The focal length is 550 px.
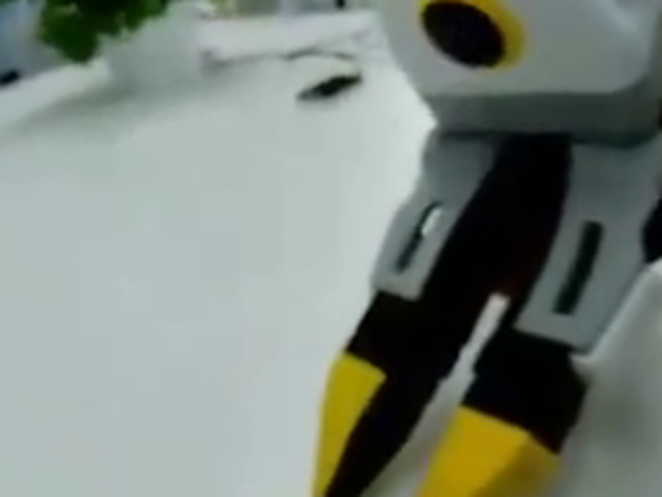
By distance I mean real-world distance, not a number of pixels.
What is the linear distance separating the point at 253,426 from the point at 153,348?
6.6 cm

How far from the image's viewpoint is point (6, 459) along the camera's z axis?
0.547ft

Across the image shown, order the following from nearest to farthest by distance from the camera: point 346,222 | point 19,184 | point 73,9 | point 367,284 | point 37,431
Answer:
point 37,431
point 367,284
point 346,222
point 19,184
point 73,9

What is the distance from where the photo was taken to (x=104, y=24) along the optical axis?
63.4 cm

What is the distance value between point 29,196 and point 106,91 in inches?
17.88

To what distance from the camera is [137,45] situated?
0.678m

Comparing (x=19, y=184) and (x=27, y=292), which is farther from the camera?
(x=19, y=184)

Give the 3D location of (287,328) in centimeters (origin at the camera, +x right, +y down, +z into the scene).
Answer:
(-1.9, 3.4, 23.5)

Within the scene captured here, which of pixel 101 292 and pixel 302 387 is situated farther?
pixel 101 292

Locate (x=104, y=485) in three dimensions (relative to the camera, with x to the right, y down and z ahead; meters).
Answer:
(-0.075, 0.078, 0.160)

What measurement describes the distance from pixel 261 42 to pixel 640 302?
999 millimetres

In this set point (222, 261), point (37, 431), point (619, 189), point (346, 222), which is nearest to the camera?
point (619, 189)

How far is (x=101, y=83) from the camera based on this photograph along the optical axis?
2.847ft

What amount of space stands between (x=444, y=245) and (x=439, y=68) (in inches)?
2.03

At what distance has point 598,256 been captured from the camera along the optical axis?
125 mm

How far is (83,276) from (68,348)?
6.7 cm

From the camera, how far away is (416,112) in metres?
0.538

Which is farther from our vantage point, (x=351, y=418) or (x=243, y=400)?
(x=243, y=400)

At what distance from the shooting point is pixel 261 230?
1.047ft

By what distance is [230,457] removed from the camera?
0.564 feet

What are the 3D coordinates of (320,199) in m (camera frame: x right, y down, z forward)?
(-0.006, -0.032, 0.353)

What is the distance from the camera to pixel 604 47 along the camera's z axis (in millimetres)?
112
